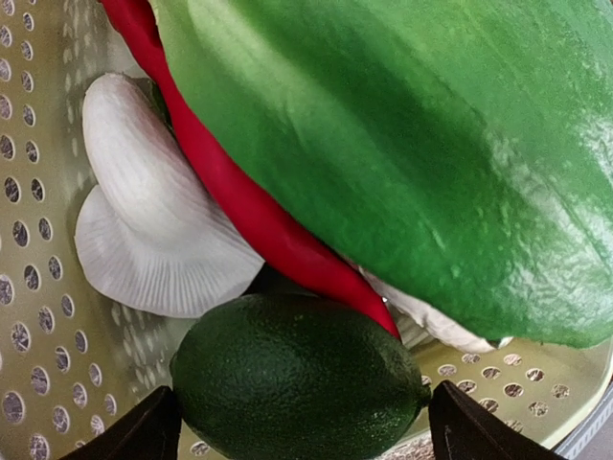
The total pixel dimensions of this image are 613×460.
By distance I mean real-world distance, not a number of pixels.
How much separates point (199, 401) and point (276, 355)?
1.09 inches

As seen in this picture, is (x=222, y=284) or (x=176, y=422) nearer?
(x=176, y=422)

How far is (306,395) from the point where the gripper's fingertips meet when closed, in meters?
0.02

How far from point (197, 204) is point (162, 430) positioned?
0.07m

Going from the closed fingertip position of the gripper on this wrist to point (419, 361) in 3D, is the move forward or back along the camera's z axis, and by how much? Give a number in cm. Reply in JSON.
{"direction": "forward", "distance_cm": 5.4}

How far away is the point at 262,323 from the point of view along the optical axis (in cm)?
8.5

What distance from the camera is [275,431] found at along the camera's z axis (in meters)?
0.07

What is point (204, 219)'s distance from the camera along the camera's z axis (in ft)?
0.33

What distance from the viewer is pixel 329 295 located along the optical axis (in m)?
0.10

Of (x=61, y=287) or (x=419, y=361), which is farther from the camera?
(x=419, y=361)

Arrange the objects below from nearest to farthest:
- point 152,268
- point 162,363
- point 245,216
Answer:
point 245,216
point 152,268
point 162,363

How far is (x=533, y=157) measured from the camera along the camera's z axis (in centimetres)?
3.3

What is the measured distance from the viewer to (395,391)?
81 mm

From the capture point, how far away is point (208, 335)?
0.09m

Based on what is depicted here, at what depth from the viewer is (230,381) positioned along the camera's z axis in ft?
0.26

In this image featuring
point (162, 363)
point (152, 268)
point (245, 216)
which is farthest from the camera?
point (162, 363)

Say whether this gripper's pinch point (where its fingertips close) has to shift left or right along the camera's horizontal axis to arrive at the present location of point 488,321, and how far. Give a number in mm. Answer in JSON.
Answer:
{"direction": "right", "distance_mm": 27}

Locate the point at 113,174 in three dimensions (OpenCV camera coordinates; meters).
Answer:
(-0.053, -0.016, 0.083)

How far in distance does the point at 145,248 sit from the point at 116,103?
0.05 metres

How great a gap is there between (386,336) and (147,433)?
0.07 metres

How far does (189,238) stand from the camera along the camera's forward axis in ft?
0.33

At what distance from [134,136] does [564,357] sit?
7.32 inches

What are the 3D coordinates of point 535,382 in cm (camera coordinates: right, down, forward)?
(10.1, 6.4, 10.4)

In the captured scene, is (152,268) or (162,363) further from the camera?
(162,363)

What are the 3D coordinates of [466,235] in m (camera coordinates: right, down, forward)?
(0.023, 0.001, 0.041)

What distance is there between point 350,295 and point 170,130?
0.07m

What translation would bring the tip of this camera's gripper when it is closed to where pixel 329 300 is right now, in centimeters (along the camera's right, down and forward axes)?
(0.7, -3.4, 0.2)
